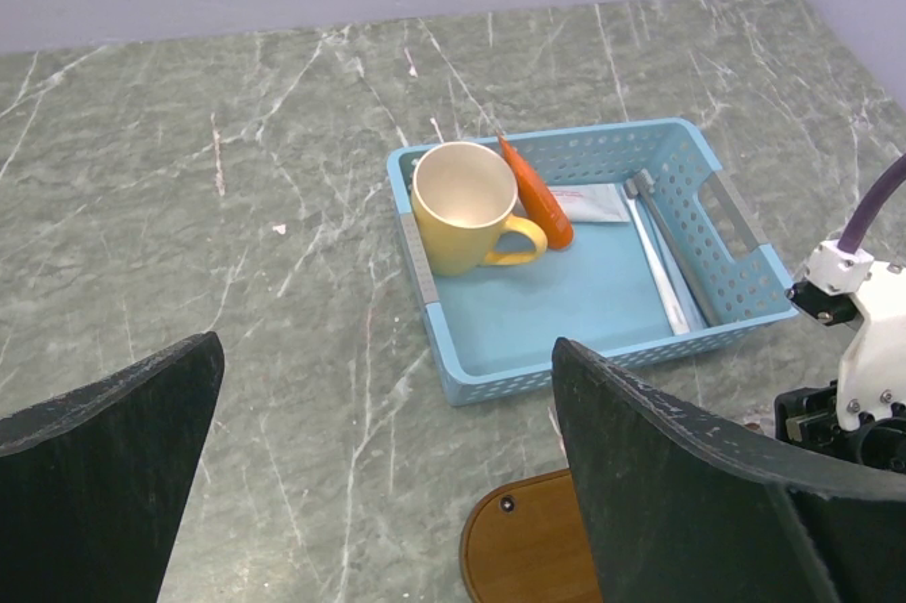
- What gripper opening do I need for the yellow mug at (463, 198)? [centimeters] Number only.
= 7.9
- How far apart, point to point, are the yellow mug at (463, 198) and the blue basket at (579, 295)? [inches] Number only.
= 5.9
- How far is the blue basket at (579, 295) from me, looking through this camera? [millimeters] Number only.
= 529
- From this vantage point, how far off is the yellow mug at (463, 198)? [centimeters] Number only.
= 46.4
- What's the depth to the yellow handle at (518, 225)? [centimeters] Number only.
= 44.3
